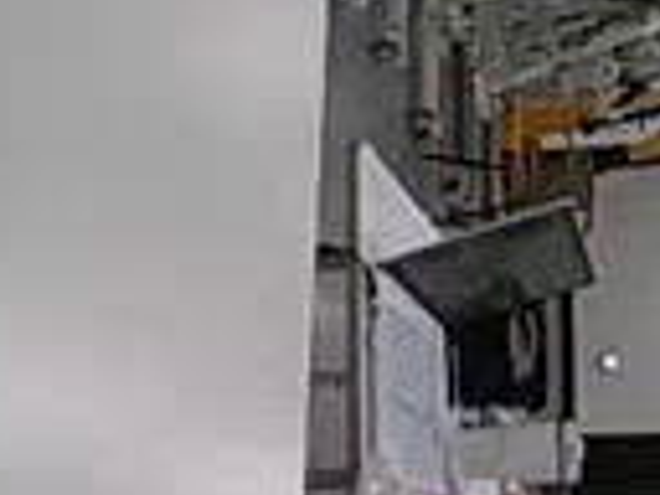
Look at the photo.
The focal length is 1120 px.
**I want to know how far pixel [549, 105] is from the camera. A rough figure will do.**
Depth: 6944 millimeters.

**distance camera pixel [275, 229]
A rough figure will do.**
Roughly 664 millimeters from the viewpoint.

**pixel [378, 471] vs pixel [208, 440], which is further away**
I think pixel [378, 471].

